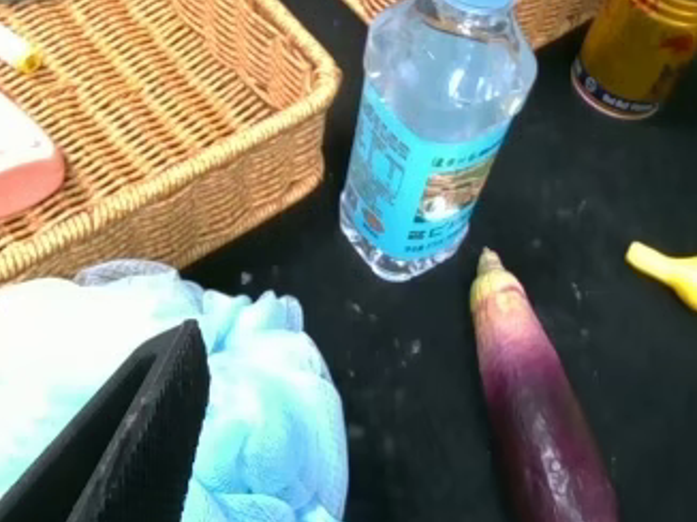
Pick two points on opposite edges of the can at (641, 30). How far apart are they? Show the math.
Actual size ≈ 6.2 cm
Edges: (601, 10), (694, 56)
Size in the image = √((694 - 601)² + (56 - 10)²) = 104 px
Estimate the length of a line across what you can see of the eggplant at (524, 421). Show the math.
Actual size ≈ 3.9 cm
Edges: (495, 432), (578, 402)
Size in the image = √((578 - 495)² + (432 - 402)²) = 88 px
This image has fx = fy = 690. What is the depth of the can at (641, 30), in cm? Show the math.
Distance = focal length × actual size / size in the image = 690 × 6.2 / 104 = 41.1 cm
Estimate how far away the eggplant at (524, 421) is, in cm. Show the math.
Distance = focal length × actual size / size in the image = 690 × 3.9 / 88 = 30.6 cm
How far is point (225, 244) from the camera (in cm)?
35.1
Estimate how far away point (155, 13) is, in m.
0.397
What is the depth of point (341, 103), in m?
0.408
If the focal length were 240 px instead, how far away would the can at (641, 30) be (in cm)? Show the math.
Distance = focal length × actual size / size in the image = 240 × 6.2 / 104 = 14.3 cm
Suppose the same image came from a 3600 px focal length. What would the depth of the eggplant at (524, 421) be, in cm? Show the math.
Distance = focal length × actual size / size in the image = 3600 × 3.9 / 88 = 159.5 cm
